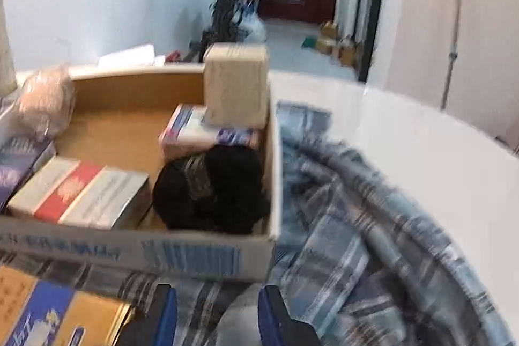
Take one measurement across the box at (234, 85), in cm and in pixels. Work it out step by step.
Real size ≈ 4.3 cm
Endpoints: (204, 85), (268, 85)
Apparent size = 268 - 204 = 64 px
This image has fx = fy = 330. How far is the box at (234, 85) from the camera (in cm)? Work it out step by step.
Distance from the camera = focal length · real size / apparent size = 330 · 4.3 / 64 = 22.2 cm
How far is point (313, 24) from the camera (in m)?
3.34
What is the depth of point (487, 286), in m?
0.17
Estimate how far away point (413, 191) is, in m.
0.24
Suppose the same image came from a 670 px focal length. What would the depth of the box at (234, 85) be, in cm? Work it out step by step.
Distance from the camera = focal length · real size / apparent size = 670 · 4.3 / 64 = 45.0 cm
